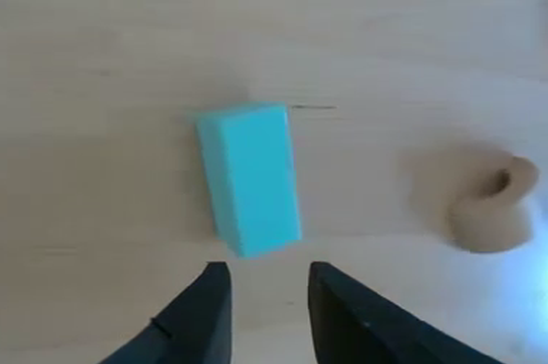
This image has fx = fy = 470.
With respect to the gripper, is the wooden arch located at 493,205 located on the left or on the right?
Right, I think.
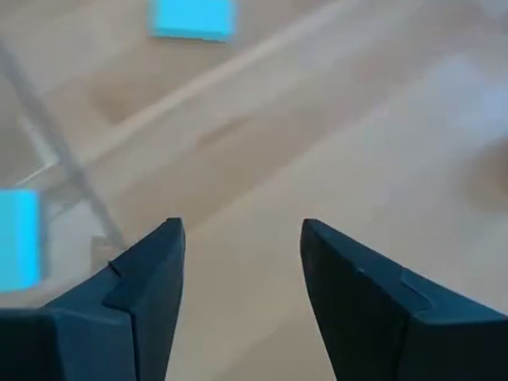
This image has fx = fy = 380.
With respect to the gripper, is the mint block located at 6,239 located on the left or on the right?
Left, I think.
